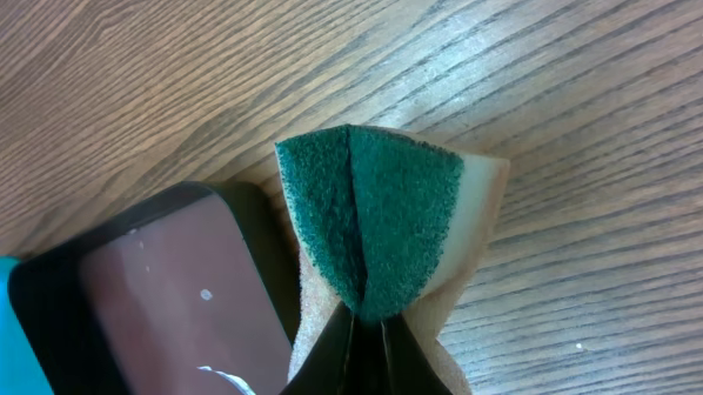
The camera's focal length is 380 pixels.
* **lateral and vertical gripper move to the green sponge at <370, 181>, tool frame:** right 1 mm, up 36 mm
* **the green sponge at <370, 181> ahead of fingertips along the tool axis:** 6 mm
